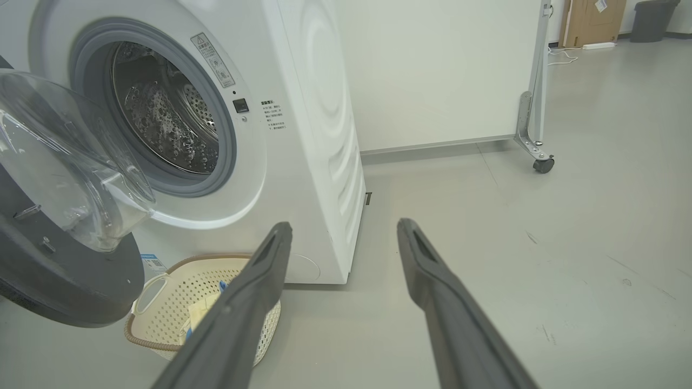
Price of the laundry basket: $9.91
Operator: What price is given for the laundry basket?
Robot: The laundry basket is priced at $9.91.
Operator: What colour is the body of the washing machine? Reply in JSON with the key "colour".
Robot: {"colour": "white"}
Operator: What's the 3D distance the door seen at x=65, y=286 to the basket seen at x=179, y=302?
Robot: about 414 millimeters
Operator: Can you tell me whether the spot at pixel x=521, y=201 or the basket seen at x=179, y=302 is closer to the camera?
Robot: the basket seen at x=179, y=302
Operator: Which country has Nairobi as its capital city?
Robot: Kenya
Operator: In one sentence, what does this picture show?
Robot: A two-fingered gripper is in front of an open front-loading washing machine with a laundry basket on the floor below it.
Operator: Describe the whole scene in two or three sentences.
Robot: A front-loading washing machine stands on the left with its round door open, and a perforated basket holding a few items sits on the floor beneath it. A white panel on a wheeled stand is behind it, and a smooth grey floor stretches off to the right. Two dark gripper fingers reach in from the bottom of the view.
